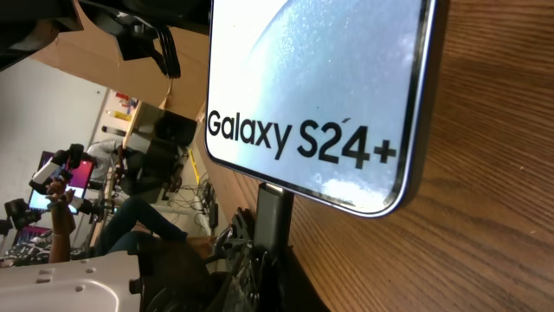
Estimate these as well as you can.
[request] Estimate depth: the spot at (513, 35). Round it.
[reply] Estimated at 8 in.
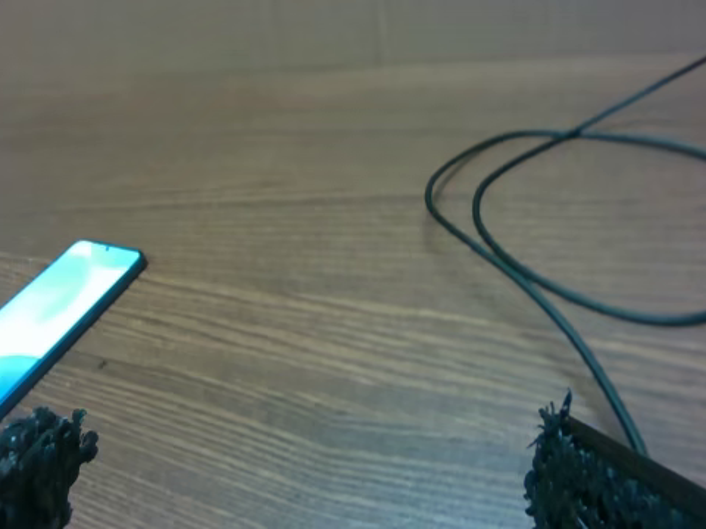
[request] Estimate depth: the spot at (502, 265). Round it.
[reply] Estimated at 12 in.
